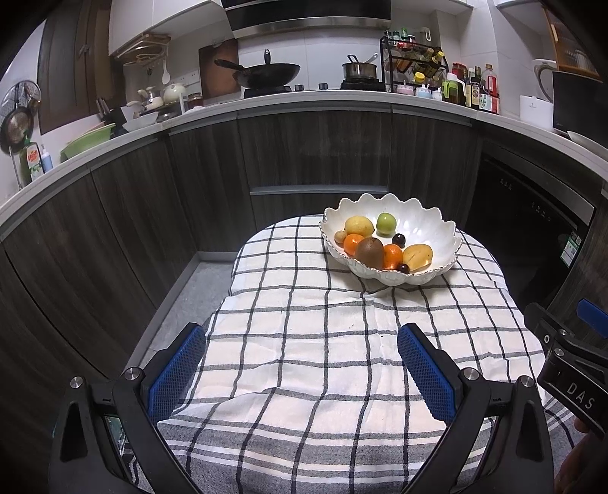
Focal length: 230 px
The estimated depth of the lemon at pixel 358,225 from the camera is 46cm.
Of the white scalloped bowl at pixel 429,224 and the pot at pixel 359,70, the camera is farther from the pot.
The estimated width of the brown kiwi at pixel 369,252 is 5cm.
